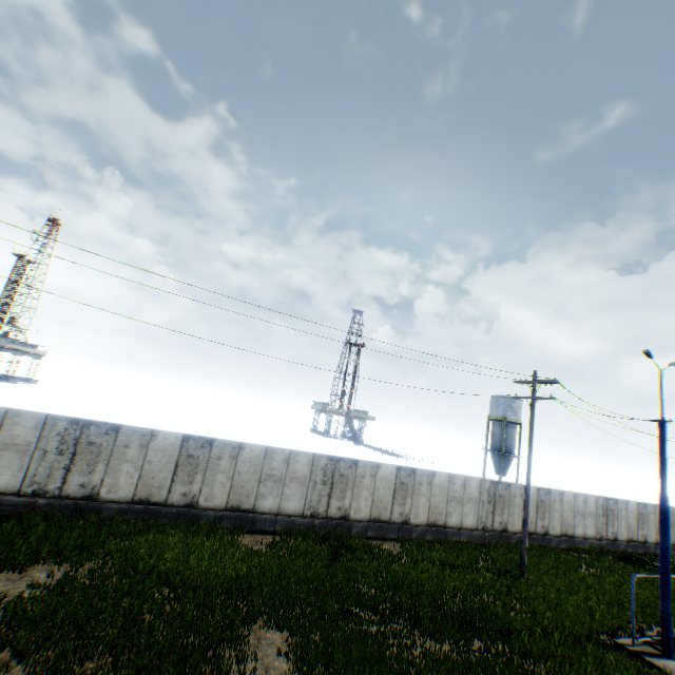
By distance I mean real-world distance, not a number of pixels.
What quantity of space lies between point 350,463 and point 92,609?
37.3ft

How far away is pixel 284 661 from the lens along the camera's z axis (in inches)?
315

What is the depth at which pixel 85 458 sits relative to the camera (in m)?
13.2

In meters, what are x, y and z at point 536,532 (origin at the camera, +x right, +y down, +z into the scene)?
(12.82, 12.55, 21.77)

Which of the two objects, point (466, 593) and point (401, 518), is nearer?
point (466, 593)

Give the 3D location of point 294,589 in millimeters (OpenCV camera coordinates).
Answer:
(-1346, 7925, 10633)

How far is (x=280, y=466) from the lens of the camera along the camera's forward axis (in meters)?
16.0

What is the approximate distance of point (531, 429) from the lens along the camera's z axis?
55.2 feet

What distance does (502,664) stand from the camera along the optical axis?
9.23 metres

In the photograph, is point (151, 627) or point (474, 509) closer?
point (151, 627)

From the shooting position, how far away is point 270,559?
1268 centimetres

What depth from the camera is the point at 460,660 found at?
909 cm

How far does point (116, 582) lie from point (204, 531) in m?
4.32

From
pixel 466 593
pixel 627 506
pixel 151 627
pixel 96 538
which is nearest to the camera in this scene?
pixel 151 627

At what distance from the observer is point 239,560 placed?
11328 millimetres

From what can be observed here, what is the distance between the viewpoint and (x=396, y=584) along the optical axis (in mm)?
12477

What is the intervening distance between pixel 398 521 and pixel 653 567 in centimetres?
1797

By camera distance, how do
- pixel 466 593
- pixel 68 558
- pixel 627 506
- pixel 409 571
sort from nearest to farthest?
pixel 68 558 → pixel 466 593 → pixel 409 571 → pixel 627 506

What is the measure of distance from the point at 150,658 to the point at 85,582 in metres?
3.41

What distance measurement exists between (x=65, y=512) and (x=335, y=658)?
35.8 feet

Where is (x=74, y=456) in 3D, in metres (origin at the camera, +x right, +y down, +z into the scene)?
(-10.20, 4.60, 13.09)

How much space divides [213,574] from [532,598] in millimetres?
12484

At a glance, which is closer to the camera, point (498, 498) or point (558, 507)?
point (498, 498)
